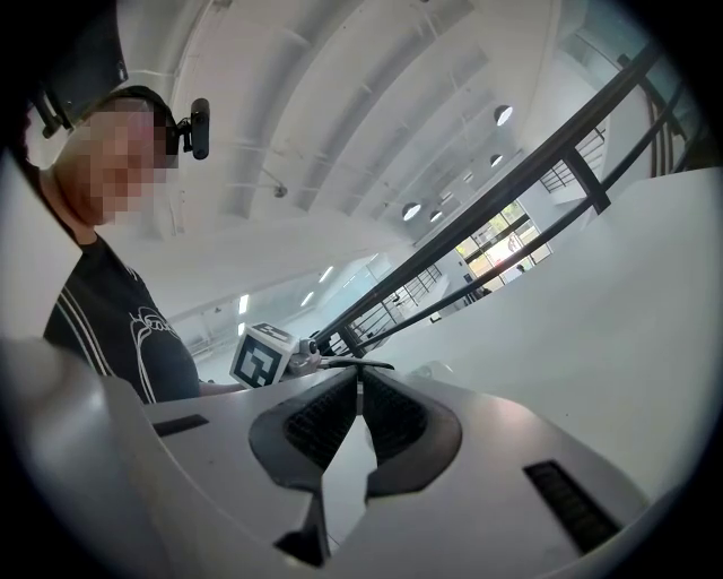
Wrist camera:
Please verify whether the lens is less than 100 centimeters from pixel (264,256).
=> No
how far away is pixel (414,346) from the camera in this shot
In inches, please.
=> About 22.8 inches
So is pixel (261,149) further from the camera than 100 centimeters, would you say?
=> Yes
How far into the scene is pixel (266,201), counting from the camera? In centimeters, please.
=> About 310.8 centimeters
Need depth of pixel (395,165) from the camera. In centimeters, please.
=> About 426.0 centimeters
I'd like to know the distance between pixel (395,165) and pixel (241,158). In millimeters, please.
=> About 3968 millimeters
